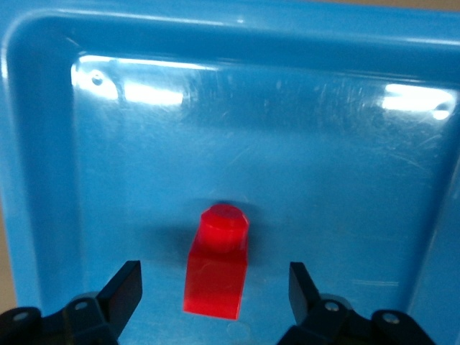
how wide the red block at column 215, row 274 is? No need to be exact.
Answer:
3 cm
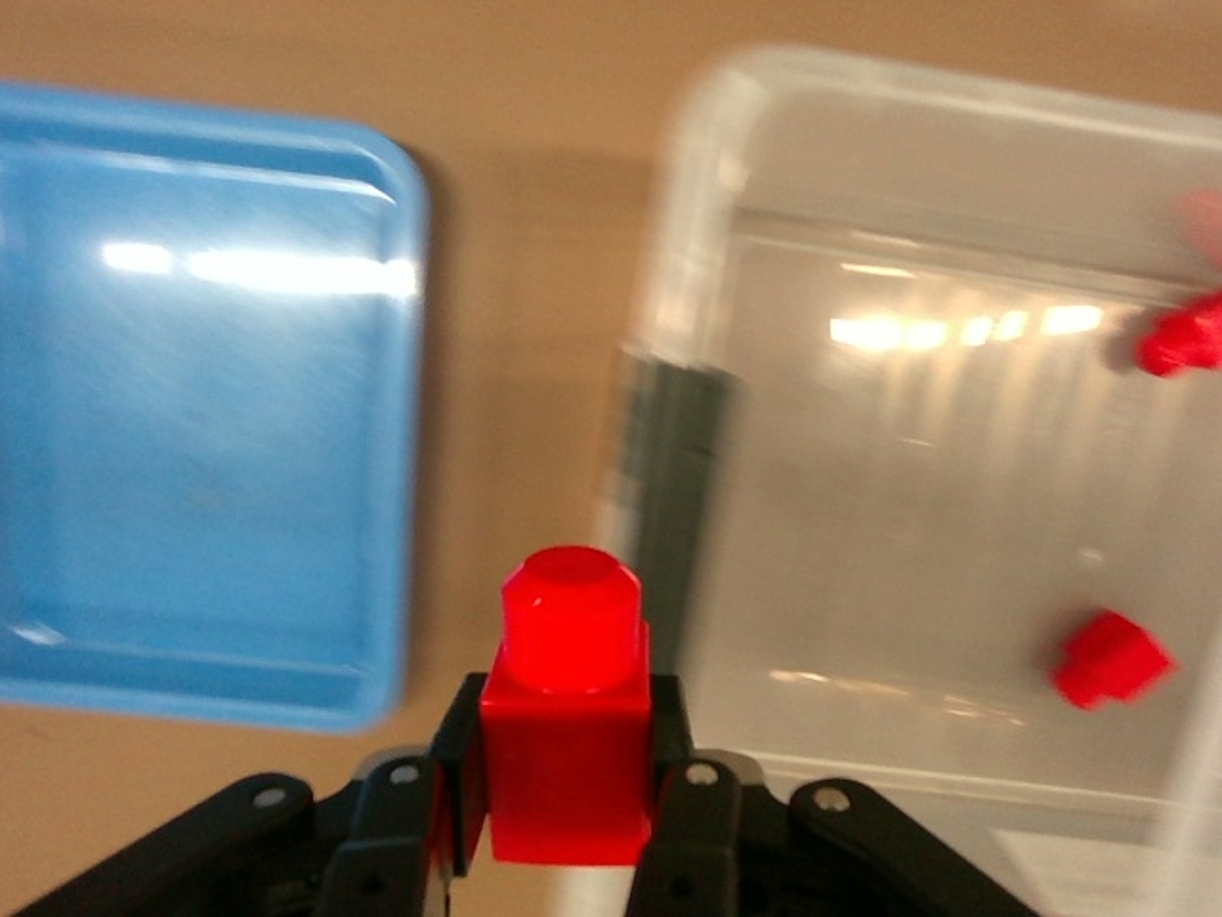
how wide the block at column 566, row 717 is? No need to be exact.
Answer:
3 cm
